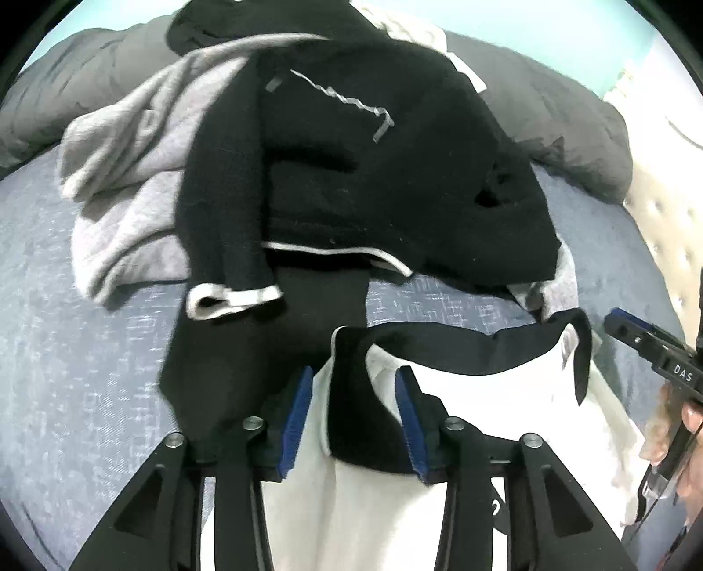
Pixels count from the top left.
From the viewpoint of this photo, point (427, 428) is 7 centimetres away.
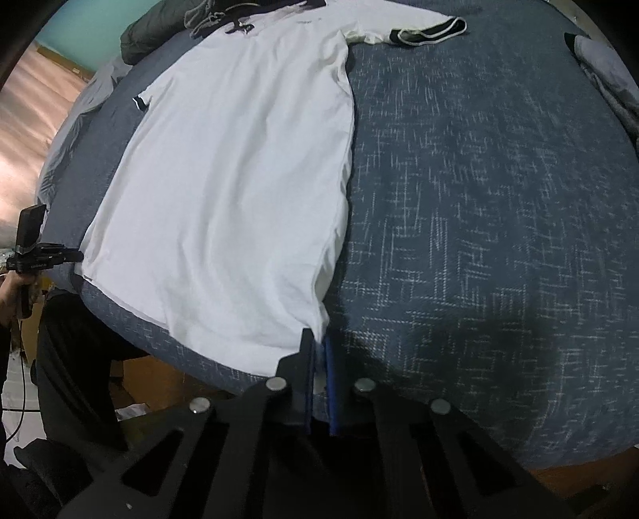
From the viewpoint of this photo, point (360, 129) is 17 centimetres away.
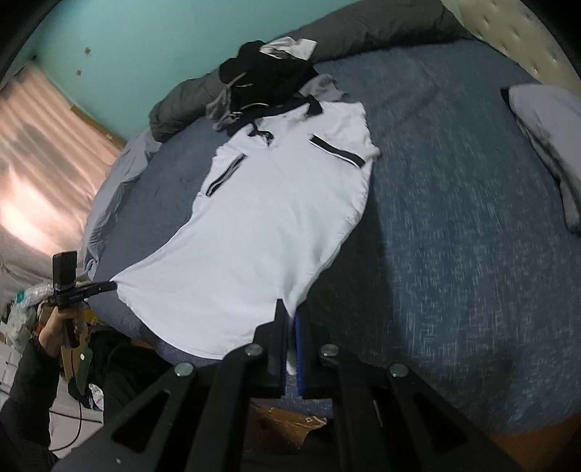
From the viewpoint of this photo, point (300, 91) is 58 centimetres away.
